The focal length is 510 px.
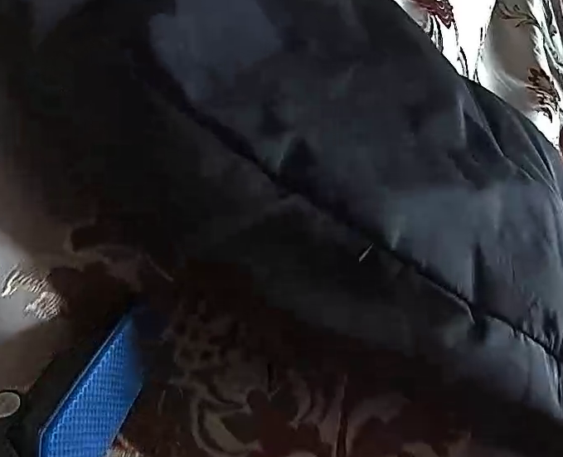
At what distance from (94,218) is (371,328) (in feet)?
0.201

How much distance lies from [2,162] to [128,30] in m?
0.036

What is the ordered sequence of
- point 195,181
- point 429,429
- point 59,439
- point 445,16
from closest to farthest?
1. point 59,439
2. point 195,181
3. point 429,429
4. point 445,16

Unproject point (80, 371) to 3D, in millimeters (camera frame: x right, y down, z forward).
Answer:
(-36, 26, 84)

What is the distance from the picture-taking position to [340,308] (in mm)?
100

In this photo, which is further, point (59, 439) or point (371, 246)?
point (371, 246)

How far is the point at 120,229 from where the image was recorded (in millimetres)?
108

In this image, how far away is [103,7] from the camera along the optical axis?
0.079 m

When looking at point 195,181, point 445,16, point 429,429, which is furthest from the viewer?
point 445,16

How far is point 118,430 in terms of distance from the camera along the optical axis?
0.093 m

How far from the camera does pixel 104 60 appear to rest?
0.080 meters

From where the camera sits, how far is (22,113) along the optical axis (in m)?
0.091

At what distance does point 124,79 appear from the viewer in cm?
8.2

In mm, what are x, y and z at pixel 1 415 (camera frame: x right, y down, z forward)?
(-46, 31, 69)

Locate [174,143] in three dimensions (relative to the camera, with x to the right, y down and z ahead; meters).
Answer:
(-0.019, -0.014, 0.088)

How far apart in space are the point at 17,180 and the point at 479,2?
344 mm

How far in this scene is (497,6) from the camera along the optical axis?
0.400m

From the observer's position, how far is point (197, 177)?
0.091m

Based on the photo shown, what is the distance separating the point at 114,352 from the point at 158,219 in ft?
0.090

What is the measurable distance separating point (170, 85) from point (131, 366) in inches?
2.20

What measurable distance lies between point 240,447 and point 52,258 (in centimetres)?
5.6

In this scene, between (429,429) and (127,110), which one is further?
(429,429)
